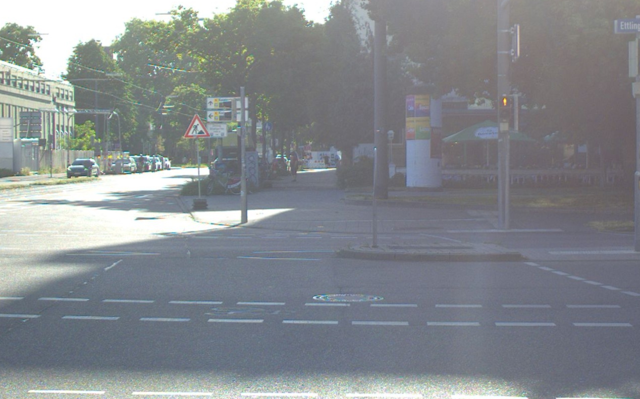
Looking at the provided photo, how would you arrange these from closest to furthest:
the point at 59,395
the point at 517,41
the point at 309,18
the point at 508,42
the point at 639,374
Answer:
the point at 59,395 → the point at 639,374 → the point at 517,41 → the point at 508,42 → the point at 309,18

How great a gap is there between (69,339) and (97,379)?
264 cm

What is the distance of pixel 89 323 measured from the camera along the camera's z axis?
1612cm

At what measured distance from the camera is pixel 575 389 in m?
12.1

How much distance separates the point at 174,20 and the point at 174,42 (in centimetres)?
124

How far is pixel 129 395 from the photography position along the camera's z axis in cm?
1141

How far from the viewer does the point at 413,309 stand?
1800cm

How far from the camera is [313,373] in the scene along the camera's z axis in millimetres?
12838

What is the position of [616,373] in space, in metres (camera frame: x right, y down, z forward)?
(2.23, 1.31, 13.01)

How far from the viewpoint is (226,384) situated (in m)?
12.2

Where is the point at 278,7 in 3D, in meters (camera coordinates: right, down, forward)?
(-1.82, -8.40, 75.82)

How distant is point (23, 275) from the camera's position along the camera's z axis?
21445mm

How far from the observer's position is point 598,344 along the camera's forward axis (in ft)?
48.7

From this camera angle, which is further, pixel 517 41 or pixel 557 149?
pixel 557 149

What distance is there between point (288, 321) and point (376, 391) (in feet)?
15.8

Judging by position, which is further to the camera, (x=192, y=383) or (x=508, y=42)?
(x=508, y=42)

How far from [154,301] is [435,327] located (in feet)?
11.7

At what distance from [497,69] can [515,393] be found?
34.1 m

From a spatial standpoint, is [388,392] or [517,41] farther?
[517,41]

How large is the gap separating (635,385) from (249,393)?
2.81 metres

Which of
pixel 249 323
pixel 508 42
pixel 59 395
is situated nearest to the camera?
pixel 59 395

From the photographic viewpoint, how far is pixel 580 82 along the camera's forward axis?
159 feet

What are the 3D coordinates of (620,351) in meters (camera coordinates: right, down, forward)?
(2.53, 1.27, 14.50)
